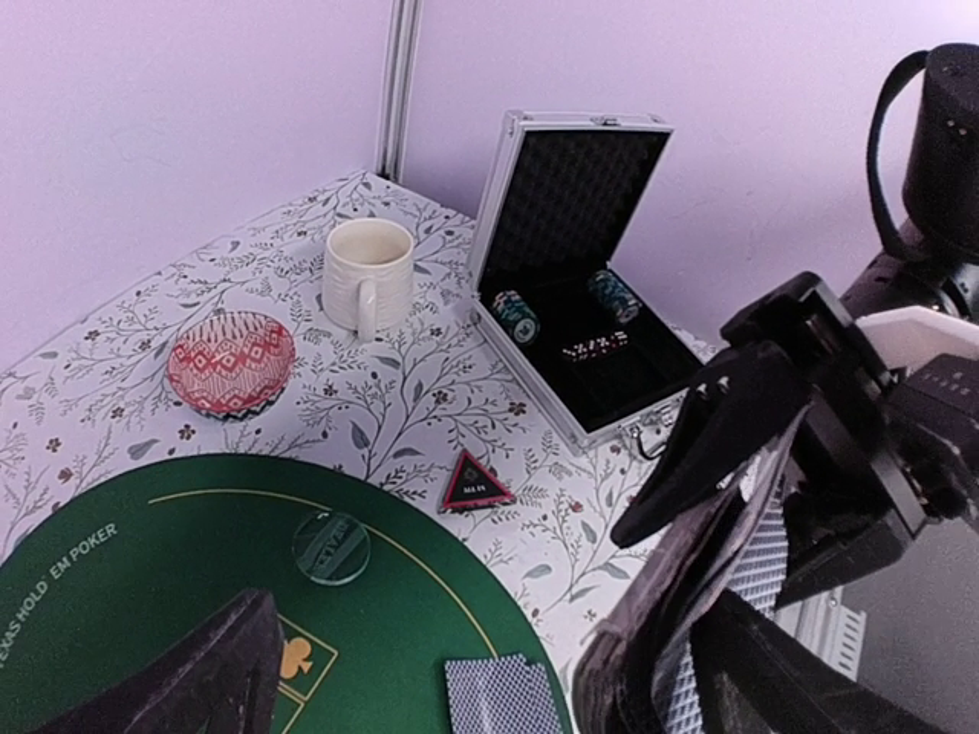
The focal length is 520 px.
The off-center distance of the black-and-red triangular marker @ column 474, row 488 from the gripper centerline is ten millimetres to the left.
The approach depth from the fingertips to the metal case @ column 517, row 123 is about four hundred millimetres.
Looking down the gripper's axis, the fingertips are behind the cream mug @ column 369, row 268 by four hundred eight millimetres.
